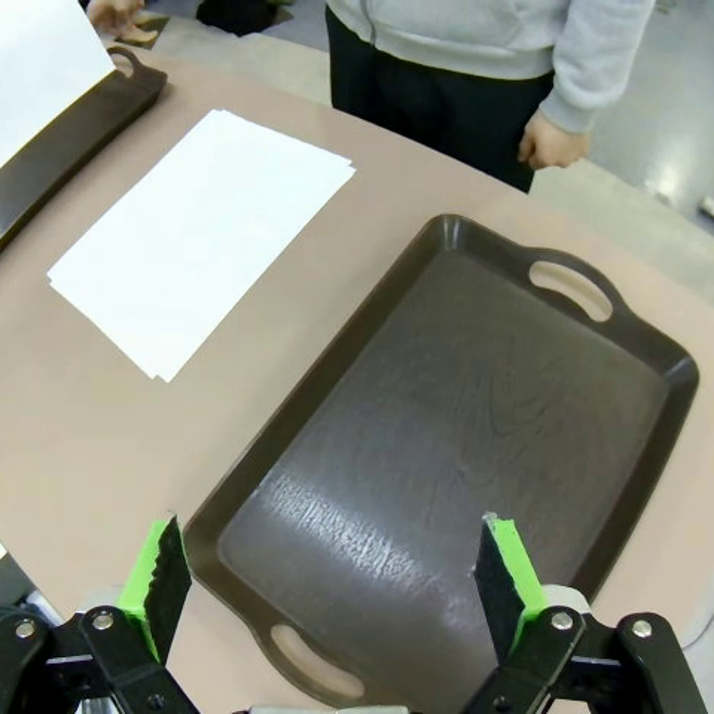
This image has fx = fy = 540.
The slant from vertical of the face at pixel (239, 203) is 90°.
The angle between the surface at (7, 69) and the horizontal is 70°.
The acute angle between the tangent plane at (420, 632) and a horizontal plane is 0°.
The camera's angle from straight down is 24°.
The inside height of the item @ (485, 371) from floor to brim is 0.9 inches.
